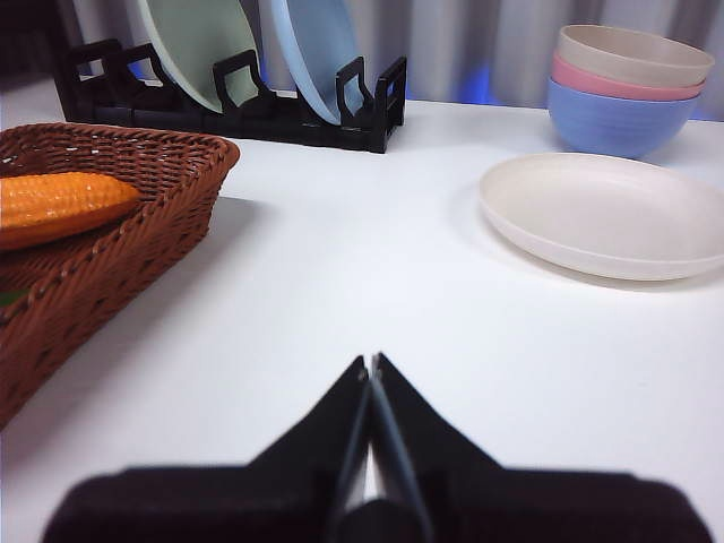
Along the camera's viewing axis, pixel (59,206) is thirty-four centimetres out.
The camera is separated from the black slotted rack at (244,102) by sixty-four centimetres.
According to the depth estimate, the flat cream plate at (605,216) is forty-four centimetres from the camera.
